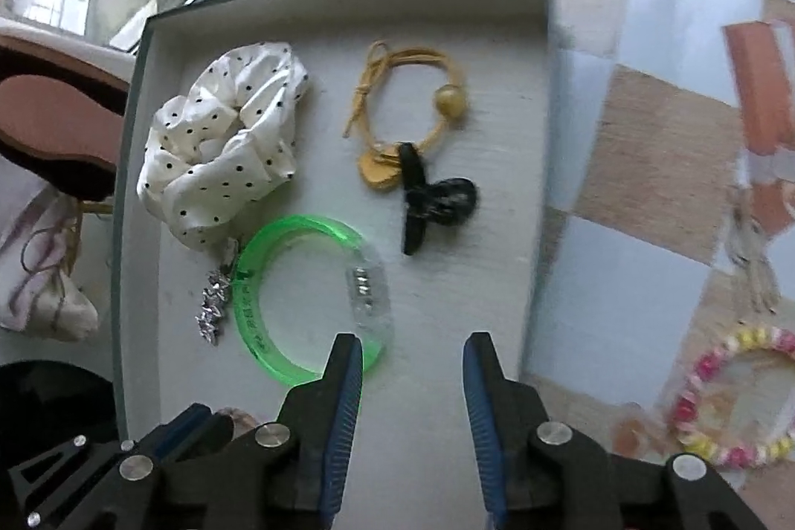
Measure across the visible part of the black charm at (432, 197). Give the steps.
Physical size ≈ 2.8 cm
Endpoints: (405, 199), (477, 195)
Apparent size = √((477 − 405)² + (199 − 195)²) = 72 px
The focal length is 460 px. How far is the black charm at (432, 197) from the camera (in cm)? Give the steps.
Depth = focal length × physical size ÷ apparent size = 460 × 2.8 ÷ 72 = 17.9 cm
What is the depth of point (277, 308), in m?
0.210
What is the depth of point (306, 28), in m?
0.201
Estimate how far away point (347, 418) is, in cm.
9.5
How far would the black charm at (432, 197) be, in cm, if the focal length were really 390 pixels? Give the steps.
Depth = focal length × physical size ÷ apparent size = 390 × 2.8 ÷ 72 = 15.2 cm
